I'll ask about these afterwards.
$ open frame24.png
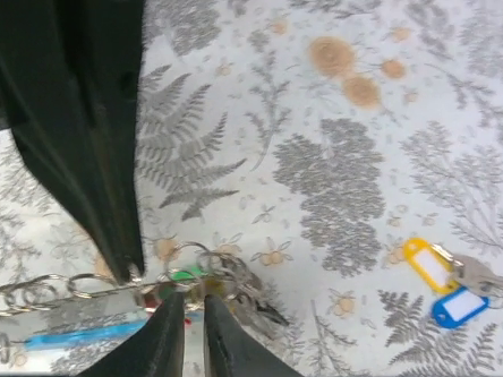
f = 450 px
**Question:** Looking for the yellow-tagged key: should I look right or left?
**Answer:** Right.

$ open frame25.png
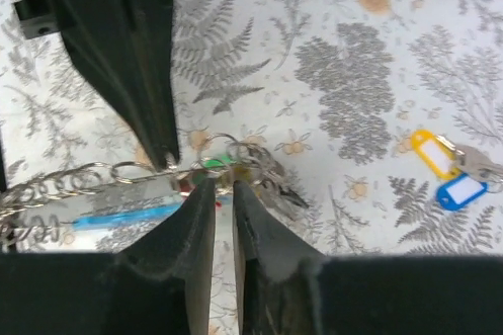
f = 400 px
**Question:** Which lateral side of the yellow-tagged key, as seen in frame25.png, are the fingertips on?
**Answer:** Left.

